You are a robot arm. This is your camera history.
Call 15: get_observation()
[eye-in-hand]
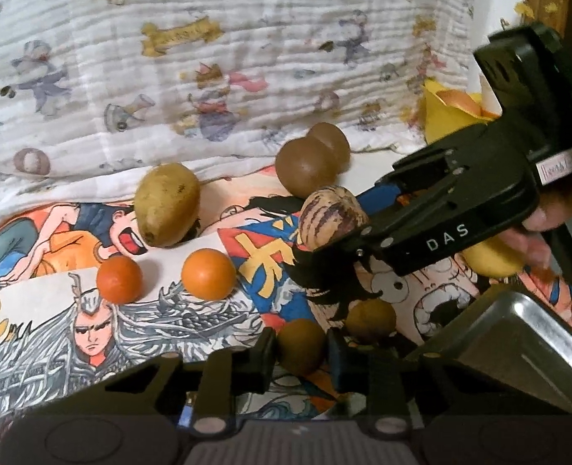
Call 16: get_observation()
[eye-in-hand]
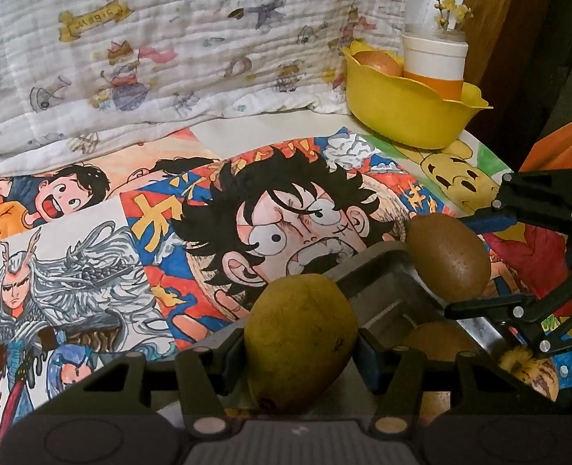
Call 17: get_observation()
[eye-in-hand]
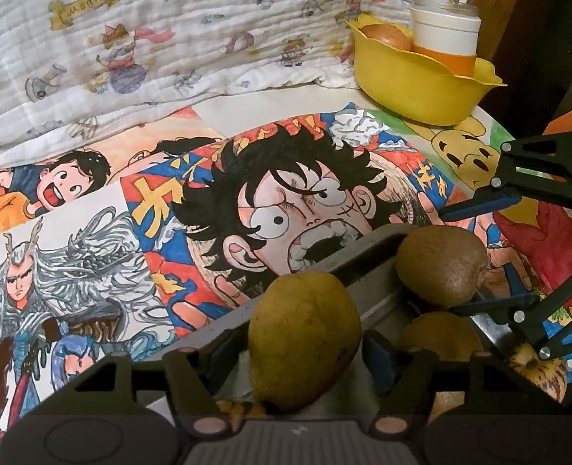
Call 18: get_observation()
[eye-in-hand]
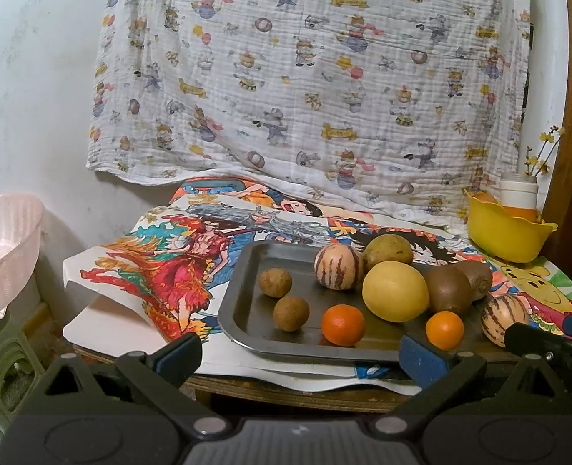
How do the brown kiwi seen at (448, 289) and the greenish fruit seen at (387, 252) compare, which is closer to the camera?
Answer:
That's the brown kiwi.
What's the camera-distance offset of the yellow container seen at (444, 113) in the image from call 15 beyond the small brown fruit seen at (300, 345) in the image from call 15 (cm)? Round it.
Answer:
I'd say 18cm.
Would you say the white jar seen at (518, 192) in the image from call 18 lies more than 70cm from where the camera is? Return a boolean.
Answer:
False
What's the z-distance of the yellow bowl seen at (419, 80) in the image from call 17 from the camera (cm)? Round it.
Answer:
About 29cm.
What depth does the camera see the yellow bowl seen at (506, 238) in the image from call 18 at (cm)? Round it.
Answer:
It's 46cm away.
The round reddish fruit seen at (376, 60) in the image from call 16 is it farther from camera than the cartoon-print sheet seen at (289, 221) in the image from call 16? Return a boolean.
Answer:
True
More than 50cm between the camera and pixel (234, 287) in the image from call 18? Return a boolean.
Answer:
False
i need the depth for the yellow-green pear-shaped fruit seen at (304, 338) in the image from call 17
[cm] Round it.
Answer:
Depth: 13cm.
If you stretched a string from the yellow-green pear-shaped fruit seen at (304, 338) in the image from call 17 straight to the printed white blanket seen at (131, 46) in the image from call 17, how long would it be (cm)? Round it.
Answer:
That's roughly 30cm.
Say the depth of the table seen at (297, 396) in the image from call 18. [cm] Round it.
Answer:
Around 19cm.
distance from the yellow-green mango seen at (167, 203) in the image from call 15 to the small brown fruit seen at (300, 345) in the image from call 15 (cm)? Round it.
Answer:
Just about 14cm.
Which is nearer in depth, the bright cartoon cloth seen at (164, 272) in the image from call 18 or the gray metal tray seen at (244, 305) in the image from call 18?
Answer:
I'd say the gray metal tray.
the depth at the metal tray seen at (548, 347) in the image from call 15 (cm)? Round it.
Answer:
It's 16cm away.
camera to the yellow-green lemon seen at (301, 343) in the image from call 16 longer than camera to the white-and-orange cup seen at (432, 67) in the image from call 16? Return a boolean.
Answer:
False
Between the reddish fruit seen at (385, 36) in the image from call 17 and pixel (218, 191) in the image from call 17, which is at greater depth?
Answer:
The reddish fruit seen at (385, 36) in the image from call 17 is the farther one.
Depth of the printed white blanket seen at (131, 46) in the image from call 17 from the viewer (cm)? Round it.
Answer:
Depth: 23cm.
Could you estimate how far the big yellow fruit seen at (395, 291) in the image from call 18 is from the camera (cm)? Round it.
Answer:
That's 25cm.
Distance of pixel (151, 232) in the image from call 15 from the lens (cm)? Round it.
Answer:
Close to 21cm.
